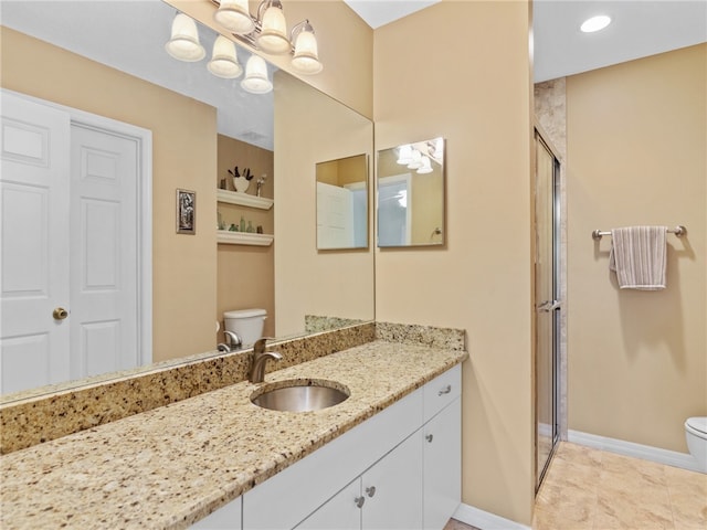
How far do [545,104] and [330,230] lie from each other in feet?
6.51

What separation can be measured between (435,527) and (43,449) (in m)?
1.44

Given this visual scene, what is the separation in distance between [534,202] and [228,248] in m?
1.37

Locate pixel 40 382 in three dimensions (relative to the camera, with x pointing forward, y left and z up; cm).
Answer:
(93, 77, -29)

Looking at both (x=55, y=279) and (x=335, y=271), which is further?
(x=335, y=271)

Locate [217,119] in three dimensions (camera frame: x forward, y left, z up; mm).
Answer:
(1359, 487, 518)

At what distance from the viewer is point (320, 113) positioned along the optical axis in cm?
190

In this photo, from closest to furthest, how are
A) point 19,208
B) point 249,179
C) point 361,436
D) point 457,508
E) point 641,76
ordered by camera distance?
point 19,208 < point 361,436 < point 249,179 < point 457,508 < point 641,76

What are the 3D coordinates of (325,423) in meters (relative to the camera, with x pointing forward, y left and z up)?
(1.03, 0.08, -0.43)

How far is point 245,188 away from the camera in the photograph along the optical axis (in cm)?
149

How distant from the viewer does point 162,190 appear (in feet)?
3.89

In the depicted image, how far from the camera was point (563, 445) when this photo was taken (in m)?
2.62

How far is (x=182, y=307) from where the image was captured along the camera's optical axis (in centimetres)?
126

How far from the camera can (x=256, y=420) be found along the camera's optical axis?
1.05 m

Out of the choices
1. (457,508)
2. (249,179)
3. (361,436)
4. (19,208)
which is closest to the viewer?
(19,208)

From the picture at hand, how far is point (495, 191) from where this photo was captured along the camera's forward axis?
5.86 ft

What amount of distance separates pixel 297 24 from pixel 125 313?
140cm

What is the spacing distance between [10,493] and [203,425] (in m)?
0.39

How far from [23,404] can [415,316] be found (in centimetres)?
158

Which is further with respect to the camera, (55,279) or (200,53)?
(200,53)

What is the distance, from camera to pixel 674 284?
2365mm

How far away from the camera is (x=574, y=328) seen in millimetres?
2697
